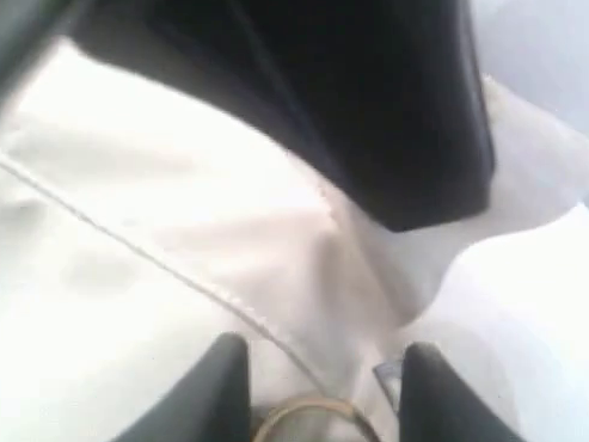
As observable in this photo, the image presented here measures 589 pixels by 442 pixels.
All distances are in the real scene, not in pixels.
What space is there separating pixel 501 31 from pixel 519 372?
0.283 m

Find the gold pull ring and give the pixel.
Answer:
[308, 404]

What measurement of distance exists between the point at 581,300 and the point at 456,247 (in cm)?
10.7

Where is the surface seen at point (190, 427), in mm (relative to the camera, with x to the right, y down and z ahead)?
(-14, 28, 81)

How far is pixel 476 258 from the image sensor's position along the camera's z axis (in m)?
0.378

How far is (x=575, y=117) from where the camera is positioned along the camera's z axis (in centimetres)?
47.7

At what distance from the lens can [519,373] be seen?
1.187 feet

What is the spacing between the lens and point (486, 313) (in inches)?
14.45

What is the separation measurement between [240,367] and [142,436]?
2.5cm

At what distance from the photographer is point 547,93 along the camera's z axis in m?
0.483

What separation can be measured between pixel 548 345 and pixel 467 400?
1.066 ft

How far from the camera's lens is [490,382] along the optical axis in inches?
13.84

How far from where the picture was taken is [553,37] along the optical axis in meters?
0.456

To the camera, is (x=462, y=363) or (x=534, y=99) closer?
(x=462, y=363)

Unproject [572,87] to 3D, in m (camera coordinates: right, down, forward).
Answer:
(0.223, -0.107, 0.465)

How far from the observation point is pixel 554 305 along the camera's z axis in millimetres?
390
